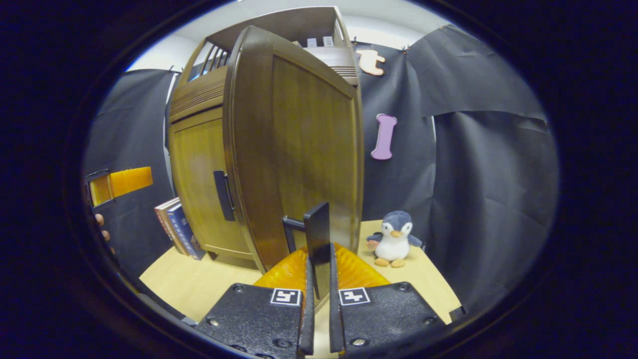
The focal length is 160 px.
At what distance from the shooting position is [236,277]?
1.383ft

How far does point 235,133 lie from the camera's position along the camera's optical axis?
100mm

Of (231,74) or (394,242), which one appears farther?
(394,242)

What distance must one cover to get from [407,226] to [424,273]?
221 millimetres

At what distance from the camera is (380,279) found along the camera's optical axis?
0.076 meters

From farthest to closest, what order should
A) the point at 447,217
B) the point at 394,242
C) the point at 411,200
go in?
the point at 411,200 > the point at 447,217 > the point at 394,242

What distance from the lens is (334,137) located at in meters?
0.237

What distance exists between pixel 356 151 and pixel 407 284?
294 mm

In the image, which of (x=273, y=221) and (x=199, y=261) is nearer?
(x=273, y=221)

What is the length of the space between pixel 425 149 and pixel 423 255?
2.380 ft

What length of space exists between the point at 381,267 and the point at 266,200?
548mm

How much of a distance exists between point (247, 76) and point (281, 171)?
0.106m

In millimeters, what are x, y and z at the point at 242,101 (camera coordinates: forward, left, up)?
(98, 60, 72)

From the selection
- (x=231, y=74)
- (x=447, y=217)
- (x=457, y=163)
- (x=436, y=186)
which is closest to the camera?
(x=231, y=74)

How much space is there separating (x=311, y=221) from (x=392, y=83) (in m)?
1.128

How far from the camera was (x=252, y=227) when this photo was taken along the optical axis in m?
0.122

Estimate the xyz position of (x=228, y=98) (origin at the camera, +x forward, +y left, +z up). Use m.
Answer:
(0.090, 0.069, 0.072)

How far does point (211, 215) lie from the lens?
38.5 centimetres

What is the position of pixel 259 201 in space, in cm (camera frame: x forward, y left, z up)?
(12.9, 5.1, -1.7)

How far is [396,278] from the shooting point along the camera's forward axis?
39.4 centimetres

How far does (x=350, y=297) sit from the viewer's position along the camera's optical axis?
0.059m

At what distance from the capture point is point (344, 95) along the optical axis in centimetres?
24.7

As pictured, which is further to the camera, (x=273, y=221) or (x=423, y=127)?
(x=423, y=127)
